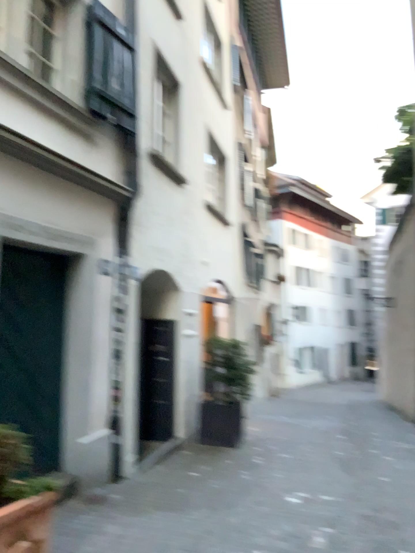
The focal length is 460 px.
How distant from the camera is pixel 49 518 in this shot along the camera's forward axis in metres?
2.63

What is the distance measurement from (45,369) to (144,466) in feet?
5.58

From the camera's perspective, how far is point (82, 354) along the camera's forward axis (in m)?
4.30

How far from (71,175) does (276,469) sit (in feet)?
11.9

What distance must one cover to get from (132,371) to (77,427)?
0.79 m

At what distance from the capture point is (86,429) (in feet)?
14.3

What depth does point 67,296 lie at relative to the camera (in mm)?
4301

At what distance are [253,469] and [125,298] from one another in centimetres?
227

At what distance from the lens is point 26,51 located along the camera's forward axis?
3.76 metres

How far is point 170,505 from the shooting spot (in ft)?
13.1

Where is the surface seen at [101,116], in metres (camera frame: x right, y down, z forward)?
(-1.02, -1.49, 4.50)

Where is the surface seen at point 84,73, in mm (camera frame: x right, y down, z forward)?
(-1151, -1855, 4367)

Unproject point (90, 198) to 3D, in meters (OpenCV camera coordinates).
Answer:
(-1.09, -0.68, 4.38)

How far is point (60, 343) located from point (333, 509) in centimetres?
279

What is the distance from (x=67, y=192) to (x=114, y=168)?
77cm

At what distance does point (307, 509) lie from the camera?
394cm

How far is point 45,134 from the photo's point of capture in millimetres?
3756

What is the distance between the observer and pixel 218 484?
4.51 m
